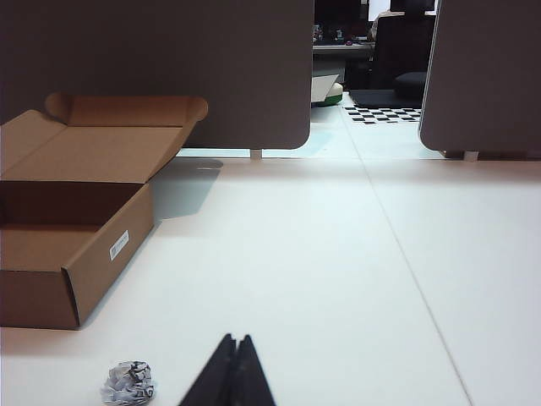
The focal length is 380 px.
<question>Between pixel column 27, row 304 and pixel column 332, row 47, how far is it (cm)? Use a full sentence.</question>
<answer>The segment joining pixel column 332, row 47 and pixel column 27, row 304 has a length of 325.7 centimeters.</answer>
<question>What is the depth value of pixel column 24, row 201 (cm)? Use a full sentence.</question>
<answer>Relative to the camera, pixel column 24, row 201 sits at a depth of 49.2 centimeters.</answer>
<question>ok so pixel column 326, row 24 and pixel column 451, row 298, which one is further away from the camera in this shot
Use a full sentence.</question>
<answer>Depth comparison of pixel column 326, row 24 and pixel column 451, row 298: the farther is pixel column 326, row 24.</answer>
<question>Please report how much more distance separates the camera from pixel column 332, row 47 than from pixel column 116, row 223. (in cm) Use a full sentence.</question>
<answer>With pixel column 116, row 223 set to zero depth, pixel column 332, row 47 sits at 280.7 centimeters.</answer>
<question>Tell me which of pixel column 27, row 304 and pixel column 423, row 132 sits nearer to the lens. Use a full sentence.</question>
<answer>Of pixel column 27, row 304 and pixel column 423, row 132, the one in front from the camera's view is pixel column 27, row 304.</answer>
